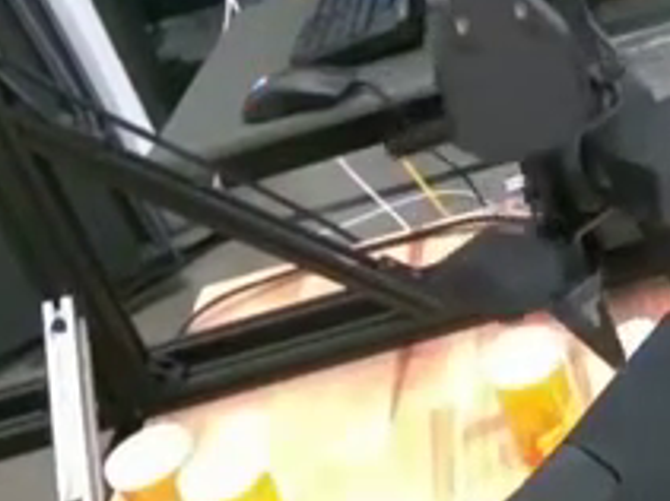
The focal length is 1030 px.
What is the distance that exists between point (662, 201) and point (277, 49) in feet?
2.935

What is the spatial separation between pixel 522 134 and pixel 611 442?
34.9cm

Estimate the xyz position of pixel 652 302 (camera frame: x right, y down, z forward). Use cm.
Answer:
(20.9, 3.6, 66.4)

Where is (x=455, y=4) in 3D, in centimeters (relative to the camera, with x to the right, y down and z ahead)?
(4.7, -9.6, 40.1)

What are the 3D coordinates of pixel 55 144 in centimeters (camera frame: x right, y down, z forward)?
(-16.3, -6.7, 69.4)

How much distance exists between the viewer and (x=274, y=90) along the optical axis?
106.3cm

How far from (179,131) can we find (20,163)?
17.23 inches

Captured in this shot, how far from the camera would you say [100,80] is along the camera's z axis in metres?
3.552

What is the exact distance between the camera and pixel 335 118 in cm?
104.3

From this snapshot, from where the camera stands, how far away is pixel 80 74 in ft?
11.390

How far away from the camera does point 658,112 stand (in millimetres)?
481

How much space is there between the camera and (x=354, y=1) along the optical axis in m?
1.265

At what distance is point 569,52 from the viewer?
0.400 m

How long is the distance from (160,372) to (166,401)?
0.021 m

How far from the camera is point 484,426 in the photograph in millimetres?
625

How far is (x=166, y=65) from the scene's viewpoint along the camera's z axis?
3860 millimetres
